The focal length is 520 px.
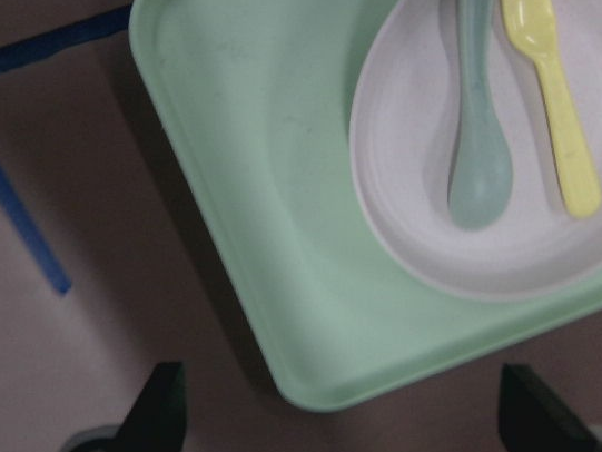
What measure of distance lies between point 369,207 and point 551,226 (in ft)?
0.368

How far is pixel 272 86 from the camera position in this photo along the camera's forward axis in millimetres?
229

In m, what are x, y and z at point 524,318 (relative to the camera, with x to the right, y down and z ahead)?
(0.132, 0.055, 0.310)

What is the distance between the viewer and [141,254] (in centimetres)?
24.8

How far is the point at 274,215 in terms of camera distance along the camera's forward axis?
250 millimetres

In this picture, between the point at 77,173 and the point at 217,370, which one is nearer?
the point at 77,173

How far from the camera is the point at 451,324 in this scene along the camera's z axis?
0.298m

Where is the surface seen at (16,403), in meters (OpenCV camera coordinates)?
(-0.142, 0.089, 0.260)

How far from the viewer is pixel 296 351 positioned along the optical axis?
278mm

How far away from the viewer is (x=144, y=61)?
0.206m

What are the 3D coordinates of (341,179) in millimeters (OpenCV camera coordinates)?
(20, -23, 254)

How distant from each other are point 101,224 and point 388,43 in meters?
0.153

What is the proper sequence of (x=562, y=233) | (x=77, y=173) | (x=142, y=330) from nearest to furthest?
1. (x=77, y=173)
2. (x=142, y=330)
3. (x=562, y=233)

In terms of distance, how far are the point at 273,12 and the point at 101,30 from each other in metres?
0.072

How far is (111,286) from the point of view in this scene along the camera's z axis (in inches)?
9.86

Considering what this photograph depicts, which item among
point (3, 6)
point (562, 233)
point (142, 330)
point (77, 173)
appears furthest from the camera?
point (562, 233)

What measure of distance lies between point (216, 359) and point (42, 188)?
120mm

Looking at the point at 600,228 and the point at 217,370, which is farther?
the point at 600,228

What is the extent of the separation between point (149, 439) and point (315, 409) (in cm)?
20.6

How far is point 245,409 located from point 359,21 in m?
0.208

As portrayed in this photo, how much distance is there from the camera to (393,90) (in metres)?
0.238

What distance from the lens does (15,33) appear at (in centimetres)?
20.7

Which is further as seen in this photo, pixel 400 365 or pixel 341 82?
pixel 400 365
